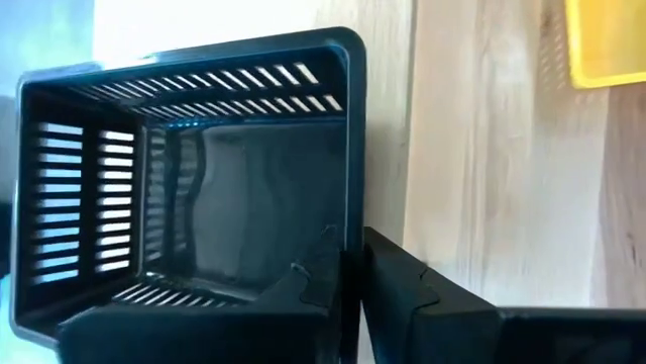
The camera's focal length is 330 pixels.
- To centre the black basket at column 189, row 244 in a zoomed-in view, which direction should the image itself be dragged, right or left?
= right
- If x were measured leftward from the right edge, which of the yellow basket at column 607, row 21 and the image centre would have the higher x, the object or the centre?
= the centre
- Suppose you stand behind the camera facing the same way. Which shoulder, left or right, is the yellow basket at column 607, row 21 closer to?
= right
